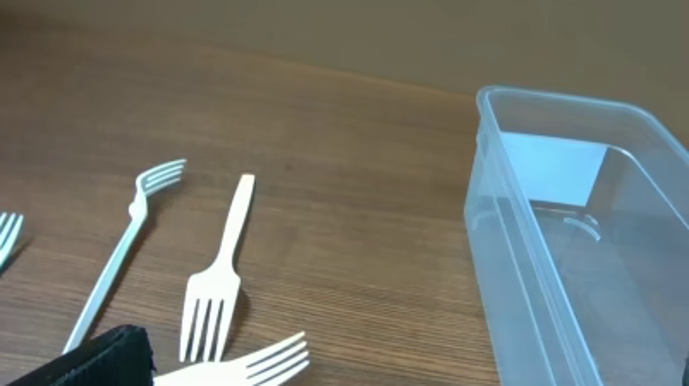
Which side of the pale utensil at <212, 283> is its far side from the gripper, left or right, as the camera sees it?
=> left
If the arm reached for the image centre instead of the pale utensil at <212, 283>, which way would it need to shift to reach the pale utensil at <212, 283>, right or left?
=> left
